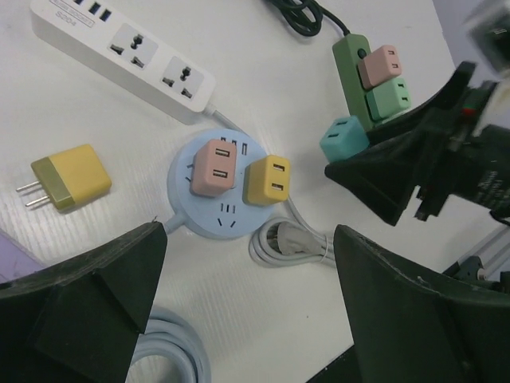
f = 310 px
Facing the same way as the lens, would the pink charger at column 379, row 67 be off to your right or left?
A: left B: right
B
With x growing to the right, is centre_x minus the teal plug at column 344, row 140's x less than zero?
A: yes B: no
A
Turning the image 90 degrees clockwise, in which half would the pink charger land, top or bottom?
A: top B: bottom
B
Counting pixel columns from the left edge, does the teal plug sit in a lower-numbered column than the white power strip?
A: no B: yes
A
Going sideways from the right border of the picture to the white power strip, would the path cross the round light-blue power hub's horizontal position?
A: no B: yes
B
Going from the bottom of the image toward the top, which do you get to later: the round light-blue power hub or the white power strip?
A: the round light-blue power hub B: the white power strip
B
